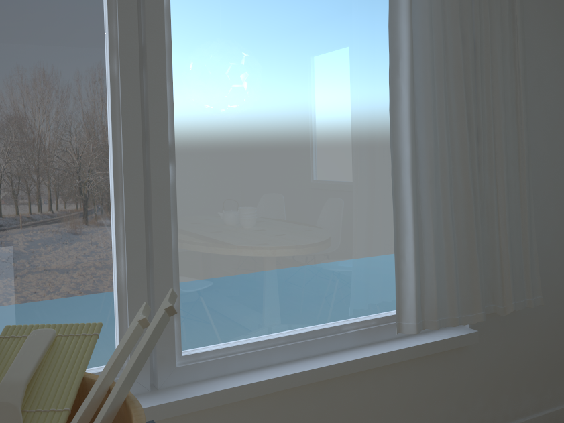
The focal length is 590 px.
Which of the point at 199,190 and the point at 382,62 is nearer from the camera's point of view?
the point at 199,190

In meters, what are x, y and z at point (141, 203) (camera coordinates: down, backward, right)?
(-0.03, -1.92, -0.45)

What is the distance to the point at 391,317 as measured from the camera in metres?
2.49

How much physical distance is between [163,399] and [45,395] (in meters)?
1.39

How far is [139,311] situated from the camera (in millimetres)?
702

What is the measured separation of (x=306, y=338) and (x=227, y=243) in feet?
1.63

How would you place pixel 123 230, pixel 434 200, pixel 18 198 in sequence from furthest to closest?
pixel 434 200, pixel 123 230, pixel 18 198

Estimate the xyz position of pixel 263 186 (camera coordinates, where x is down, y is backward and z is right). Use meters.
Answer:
(-0.09, -2.16, -0.07)

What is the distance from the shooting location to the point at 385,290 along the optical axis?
2.48m

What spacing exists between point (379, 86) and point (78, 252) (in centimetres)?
133

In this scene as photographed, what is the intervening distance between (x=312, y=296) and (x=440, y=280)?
50 centimetres

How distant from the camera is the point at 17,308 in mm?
1789

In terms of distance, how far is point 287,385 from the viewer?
2.11 metres

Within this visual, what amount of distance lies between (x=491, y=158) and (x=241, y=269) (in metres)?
1.15

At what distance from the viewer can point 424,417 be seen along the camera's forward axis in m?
2.50

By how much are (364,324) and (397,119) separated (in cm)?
82

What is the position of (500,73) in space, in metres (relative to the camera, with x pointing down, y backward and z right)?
(-0.58, -2.48, 0.92)

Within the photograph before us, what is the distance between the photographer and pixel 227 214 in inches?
82.8

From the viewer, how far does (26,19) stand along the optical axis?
68.1 inches

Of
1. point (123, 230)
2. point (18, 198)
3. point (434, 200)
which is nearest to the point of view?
point (18, 198)

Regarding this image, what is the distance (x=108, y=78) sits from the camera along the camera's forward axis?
186 centimetres

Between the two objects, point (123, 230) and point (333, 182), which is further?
point (333, 182)
